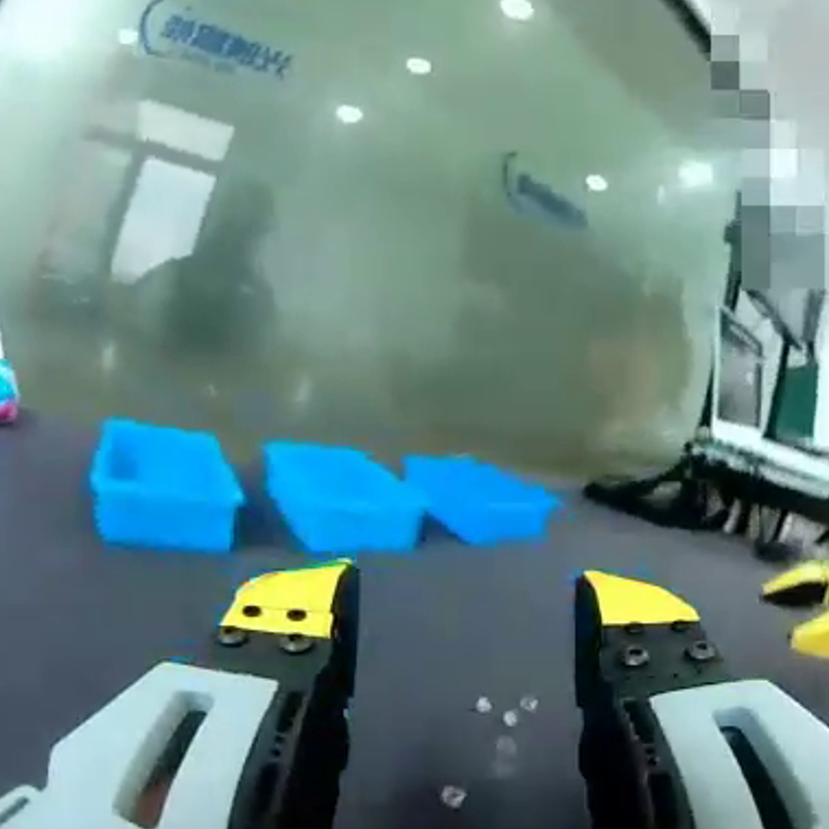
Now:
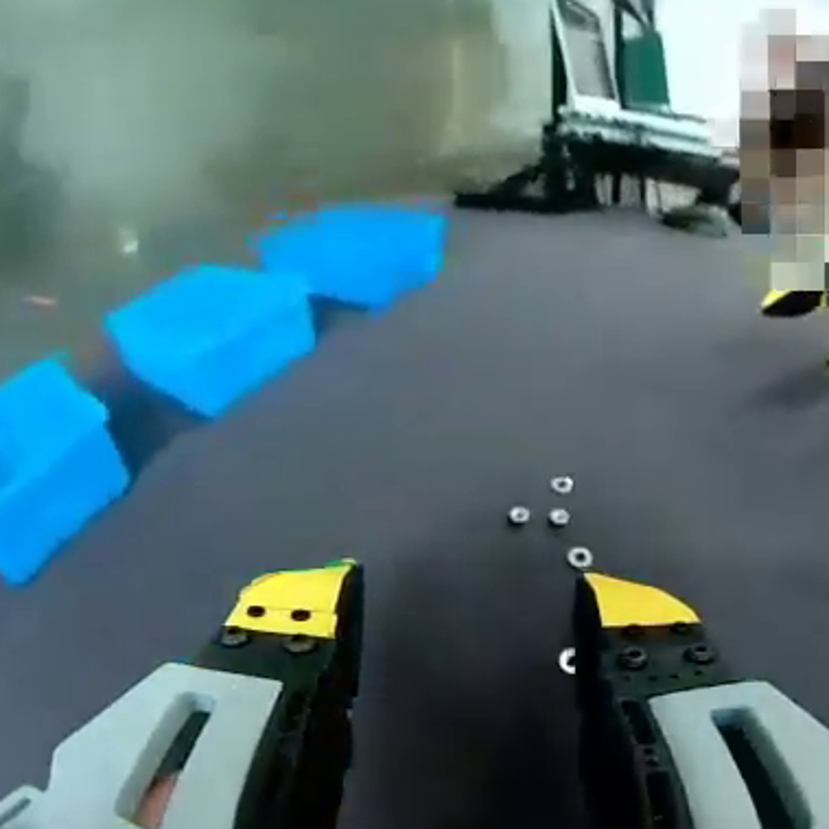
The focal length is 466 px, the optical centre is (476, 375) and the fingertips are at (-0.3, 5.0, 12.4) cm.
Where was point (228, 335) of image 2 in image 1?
[349, 505]
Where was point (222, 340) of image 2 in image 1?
[343, 505]
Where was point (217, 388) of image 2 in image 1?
[325, 535]
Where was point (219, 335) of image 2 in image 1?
[343, 501]
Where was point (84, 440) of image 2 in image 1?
[218, 503]
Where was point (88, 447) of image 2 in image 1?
[218, 509]
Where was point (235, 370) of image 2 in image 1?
[342, 532]
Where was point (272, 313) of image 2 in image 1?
[389, 508]
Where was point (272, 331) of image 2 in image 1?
[383, 520]
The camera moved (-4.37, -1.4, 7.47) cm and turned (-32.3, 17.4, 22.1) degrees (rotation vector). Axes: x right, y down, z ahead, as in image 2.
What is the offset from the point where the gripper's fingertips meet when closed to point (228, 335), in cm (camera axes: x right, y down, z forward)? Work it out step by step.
Match in image 1: (349, 505)
Lens distortion: too large to triangulate
Depth: about 26.5 cm
Right of the camera: about -15.7 cm
Down from the camera: about -2.5 cm
From the fingertips = (right, down, depth) - fingertips = (-15.7, -2.5, 26.5) - (-0.3, 5.0, 12.4) = (-15.4, -7.5, 14.1) cm
Between the fingers? no
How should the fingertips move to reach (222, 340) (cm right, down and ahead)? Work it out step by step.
Match in image 1: (343, 505)
Lens distortion: too large to triangulate
Depth: about 26.1 cm
Right of the camera: about -16.0 cm
Down from the camera: about -2.2 cm
From the fingertips = (right, down, depth) - fingertips = (-16.0, -2.2, 26.1) - (-0.3, 5.0, 12.4) = (-15.7, -7.2, 13.7) cm
Between the fingers? no
